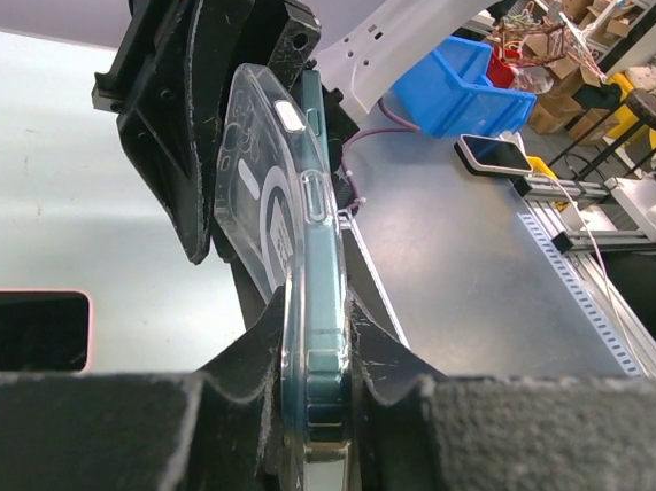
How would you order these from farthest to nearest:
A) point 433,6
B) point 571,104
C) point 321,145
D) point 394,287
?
point 571,104 → point 394,287 → point 433,6 → point 321,145

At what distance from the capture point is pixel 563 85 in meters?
3.474

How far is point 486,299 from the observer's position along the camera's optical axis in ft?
1.894

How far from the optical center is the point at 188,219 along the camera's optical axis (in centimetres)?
22.0

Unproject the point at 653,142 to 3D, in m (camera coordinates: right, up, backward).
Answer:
(2.375, 0.752, -3.254)

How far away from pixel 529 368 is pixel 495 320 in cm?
6.6

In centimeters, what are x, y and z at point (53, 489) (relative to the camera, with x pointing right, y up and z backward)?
(-1.8, -1.6, -2.9)

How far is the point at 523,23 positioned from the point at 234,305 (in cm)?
423.4

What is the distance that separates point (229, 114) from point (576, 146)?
3845mm

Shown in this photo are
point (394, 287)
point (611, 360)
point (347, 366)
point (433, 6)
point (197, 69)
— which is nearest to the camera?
point (347, 366)

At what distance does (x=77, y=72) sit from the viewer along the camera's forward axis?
0.526 meters

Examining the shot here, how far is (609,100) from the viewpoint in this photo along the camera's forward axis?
337.9 centimetres

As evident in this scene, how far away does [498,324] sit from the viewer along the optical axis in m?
0.557

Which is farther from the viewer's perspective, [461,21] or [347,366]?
[461,21]

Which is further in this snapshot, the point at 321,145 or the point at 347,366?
the point at 321,145

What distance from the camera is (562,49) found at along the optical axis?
3405 mm

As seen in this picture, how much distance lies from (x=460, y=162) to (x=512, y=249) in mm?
189

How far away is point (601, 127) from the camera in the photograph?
137.39 inches

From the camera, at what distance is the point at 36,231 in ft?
1.255

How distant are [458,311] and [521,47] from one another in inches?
148.36

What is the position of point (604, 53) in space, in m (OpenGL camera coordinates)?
(2.335, 1.624, -3.742)

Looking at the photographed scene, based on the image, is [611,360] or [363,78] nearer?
[363,78]

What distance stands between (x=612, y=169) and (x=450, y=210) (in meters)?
3.415
